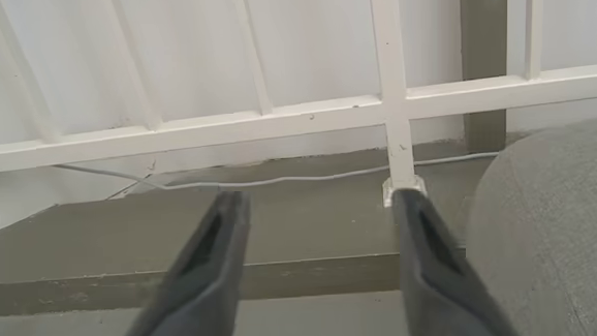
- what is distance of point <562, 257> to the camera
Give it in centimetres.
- Roughly 33.3 cm from the viewpoint.
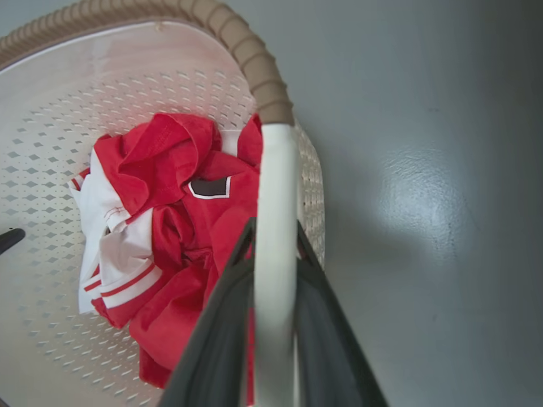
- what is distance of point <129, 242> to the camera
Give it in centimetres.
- Roughly 21.3 cm from the viewpoint.
